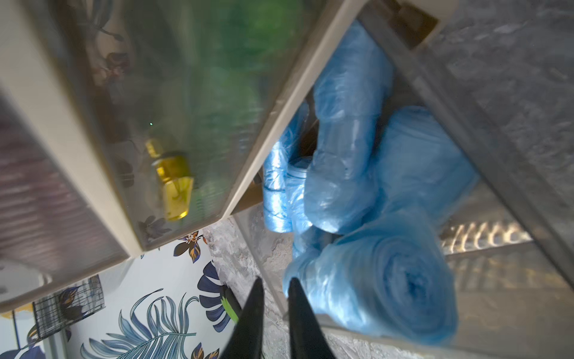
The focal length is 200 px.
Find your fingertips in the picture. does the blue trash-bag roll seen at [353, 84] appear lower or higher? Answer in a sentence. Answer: In the picture, the blue trash-bag roll seen at [353, 84] appears higher than the fingertips.
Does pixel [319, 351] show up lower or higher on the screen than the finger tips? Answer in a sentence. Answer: In the image, pixel [319, 351] appears lower than the finger tips.
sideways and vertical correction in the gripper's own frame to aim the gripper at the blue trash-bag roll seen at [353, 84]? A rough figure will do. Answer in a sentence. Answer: Shift 0.04 metres right and 0.08 metres up.
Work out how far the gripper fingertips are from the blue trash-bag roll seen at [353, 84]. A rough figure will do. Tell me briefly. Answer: Around 0.10 metres, I'd say.
